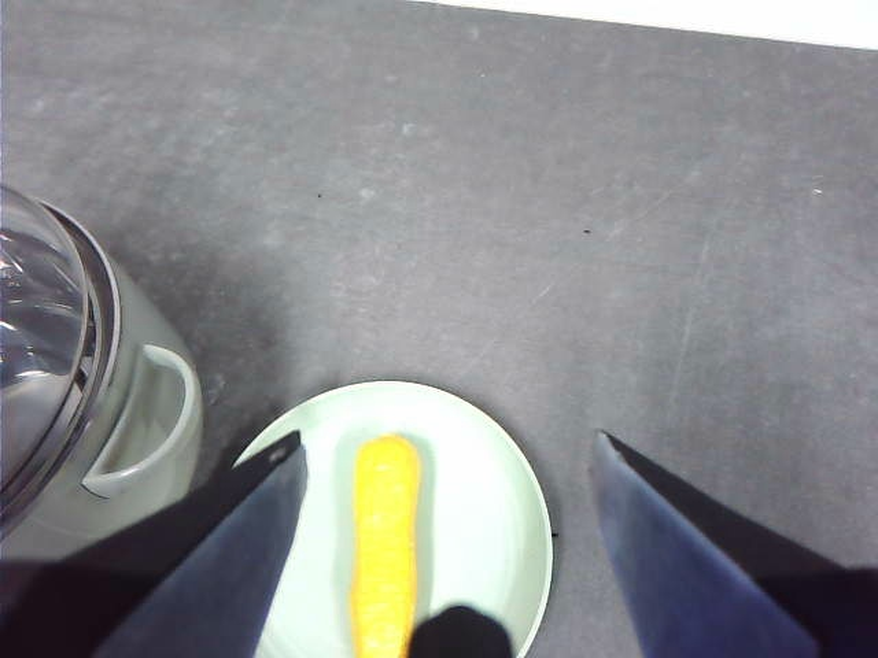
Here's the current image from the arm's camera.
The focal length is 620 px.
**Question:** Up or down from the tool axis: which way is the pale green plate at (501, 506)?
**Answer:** Down

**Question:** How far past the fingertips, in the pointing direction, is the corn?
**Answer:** 158mm

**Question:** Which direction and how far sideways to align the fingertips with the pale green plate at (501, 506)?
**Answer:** 32mm right

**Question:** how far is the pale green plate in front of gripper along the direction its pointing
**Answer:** 199mm

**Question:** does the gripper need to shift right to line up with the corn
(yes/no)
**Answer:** No

